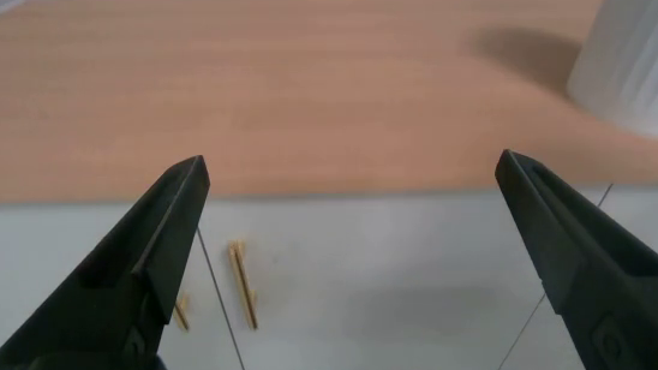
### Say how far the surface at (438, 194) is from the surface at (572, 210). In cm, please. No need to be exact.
About 22 centimeters.

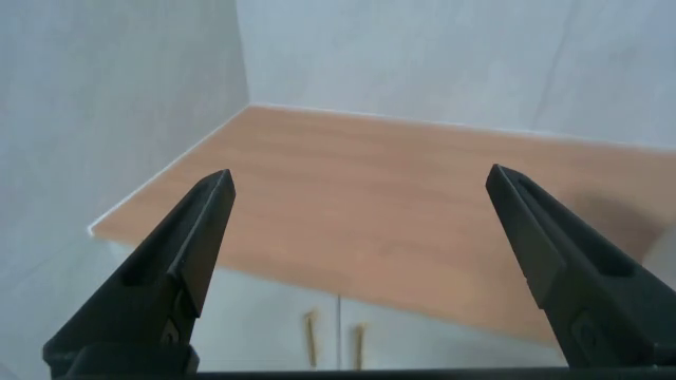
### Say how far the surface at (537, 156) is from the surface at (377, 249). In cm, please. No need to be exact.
About 47 centimeters.

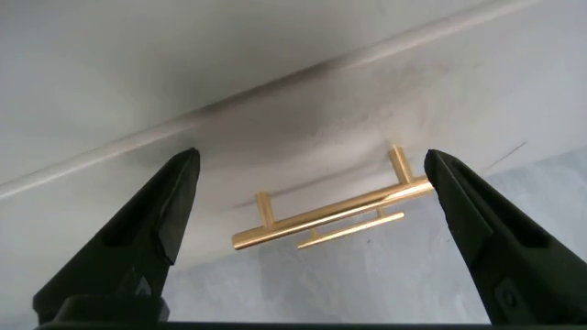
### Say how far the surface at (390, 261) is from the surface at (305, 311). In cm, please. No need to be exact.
About 19 centimeters.

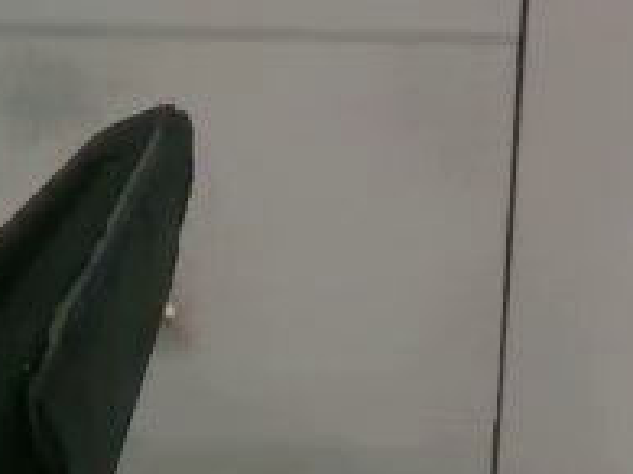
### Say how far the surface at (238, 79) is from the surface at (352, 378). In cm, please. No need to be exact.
About 18 centimeters.

